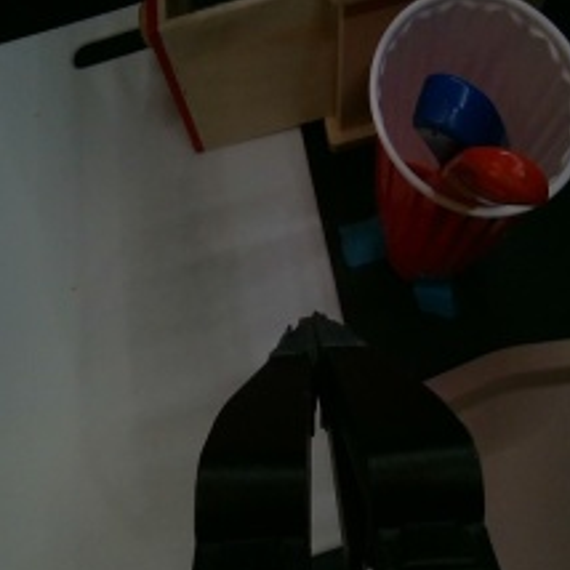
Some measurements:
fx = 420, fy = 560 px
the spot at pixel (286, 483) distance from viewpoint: 7.1 centimeters.
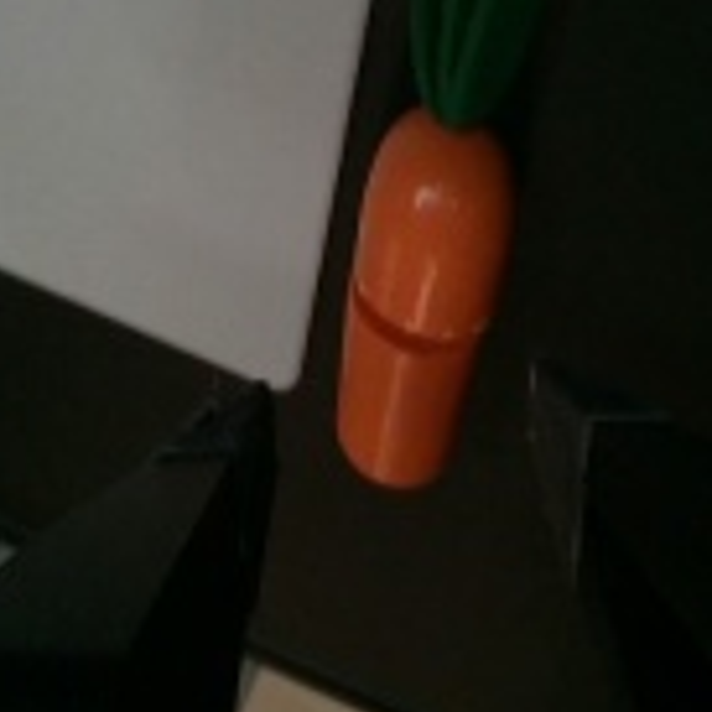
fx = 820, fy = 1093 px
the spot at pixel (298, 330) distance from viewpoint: 29.1 centimeters.
